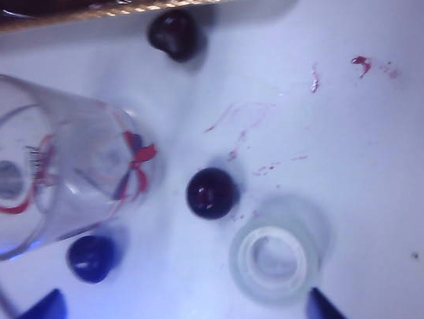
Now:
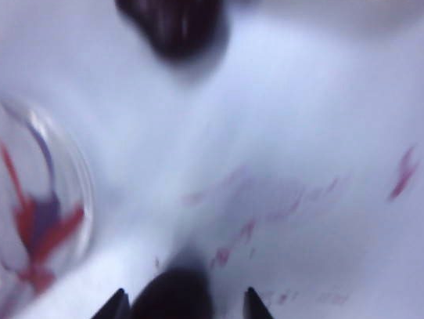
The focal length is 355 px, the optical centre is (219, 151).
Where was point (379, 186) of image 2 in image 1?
[302, 90]
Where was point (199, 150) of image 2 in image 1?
[206, 103]
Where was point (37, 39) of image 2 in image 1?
[117, 75]
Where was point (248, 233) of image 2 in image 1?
[243, 138]
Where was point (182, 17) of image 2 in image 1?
[177, 36]
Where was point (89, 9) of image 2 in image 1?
[138, 52]
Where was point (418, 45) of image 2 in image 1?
[298, 13]
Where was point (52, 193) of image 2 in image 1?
[139, 136]
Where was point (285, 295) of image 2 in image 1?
[272, 166]
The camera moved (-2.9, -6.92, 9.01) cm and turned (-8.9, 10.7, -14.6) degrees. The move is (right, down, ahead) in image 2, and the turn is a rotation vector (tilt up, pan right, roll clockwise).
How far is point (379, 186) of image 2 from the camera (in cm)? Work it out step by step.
Same point in image 1: (302, 90)
Lens distortion: small
Corrected for the turn = (302, 90) rotated by (8.9, -10.7, 14.6) degrees = (256, 49)
Parallax in y = 49 - 186 = -137 px
Pixels from centre = 49 - 151 = -102 px
Depth = (focal length * move down - pixels from centre * move ahead) / parallax = (355 * (-6.92) - (-102) * 9.01) / (-137) = (-2456.6 - (-919.02)) / (-137) = -1537.58 / (-137) = 11.2 cm
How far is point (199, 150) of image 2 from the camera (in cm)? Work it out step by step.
Same point in image 1: (206, 103)
Lens distortion: small
Corrected for the turn = (206, 103) rotated by (8.9, -10.7, 14.6) degrees = (158, 33)
Parallax in y = 33 - 150 = -117 px
Pixels from centre = 33 - 151 = -118 px
Depth = (focal length * move down - pixels from centre * move ahead) / parallax = (355 * (-6.92) - (-118) * 9.01) / (-117) = (-2456.6 - (-1063.18)) / (-117) = -1393.42 / (-117) = 11.9 cm
